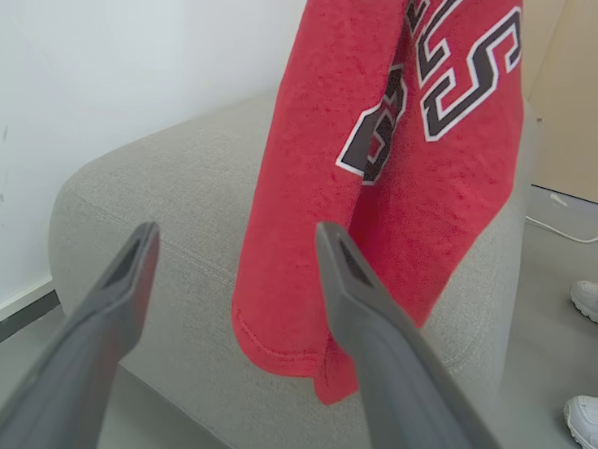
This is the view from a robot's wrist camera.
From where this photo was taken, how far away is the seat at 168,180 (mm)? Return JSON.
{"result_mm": 439}

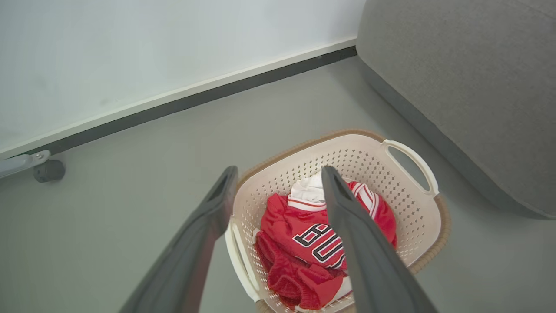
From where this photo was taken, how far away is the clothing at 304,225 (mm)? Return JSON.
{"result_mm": 348}

